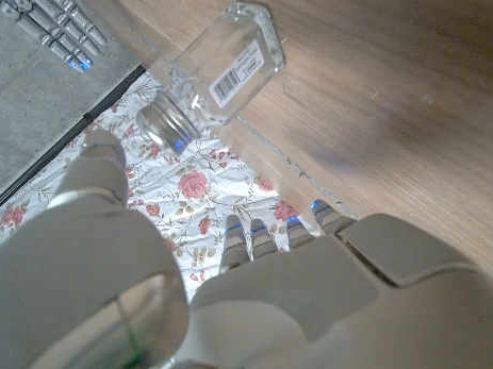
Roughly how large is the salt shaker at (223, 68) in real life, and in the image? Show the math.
Physical size ≈ 9.3 cm
Edges: (152, 139), (271, 21)
Size in pixels = √((271 - 152)² + (139 - 21)²) = 168 px
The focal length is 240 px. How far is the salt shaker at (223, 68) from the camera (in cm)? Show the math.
Depth = focal length · physical size / size in pixels = 240 · 9.3 / 168 = 13.3 cm
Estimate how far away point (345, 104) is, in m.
0.149
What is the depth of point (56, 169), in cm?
81.3
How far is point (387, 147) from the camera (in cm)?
14.8
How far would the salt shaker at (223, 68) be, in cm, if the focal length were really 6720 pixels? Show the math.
Depth = focal length · physical size / size in pixels = 6720 · 9.3 / 168 = 372.0 cm
